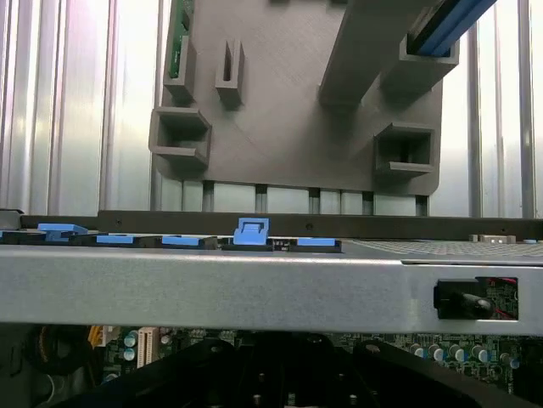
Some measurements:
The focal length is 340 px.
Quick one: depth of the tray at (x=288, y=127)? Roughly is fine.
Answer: 25 centimeters
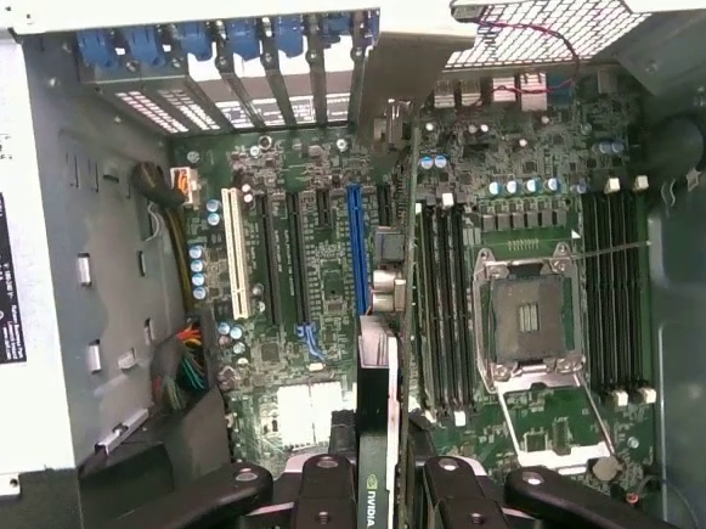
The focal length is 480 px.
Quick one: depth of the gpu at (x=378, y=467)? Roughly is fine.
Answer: 13 centimeters
